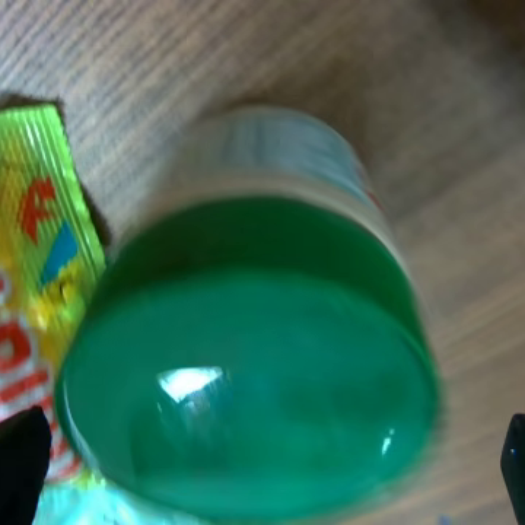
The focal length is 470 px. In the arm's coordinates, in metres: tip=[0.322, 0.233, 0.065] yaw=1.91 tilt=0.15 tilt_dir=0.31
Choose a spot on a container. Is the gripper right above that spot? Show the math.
Container: at (248, 385)
Spot straight below the gripper: (274, 434)
Gap right in the picture ≈ -0.004 m
Gap up in the picture ≈ 0.025 m
Picture right, in the arm's axes = (cos(yaw), sin(yaw)) = (cos(1.91), sin(1.91)) = (-0.333, 0.943)
Picture up, in the arm's axes = (-sin(yaw), cos(yaw)) = (-0.943, -0.333)
Move = gap right * picture right + gap up * picture up = -0.004 * (-0.333, 0.943) + 0.025 * (-0.943, -0.333) = (-0.022, -0.012) m
Goal = tip + move = (0.322, 0.233) + (-0.022, -0.012) = (0.300, 0.221) m
Distance to move = sqrt((-0.022)^2 + (-0.012)^2) = 0.025 m
Lined up (within 0.02 m)? 0.025 >= 0.02, so no
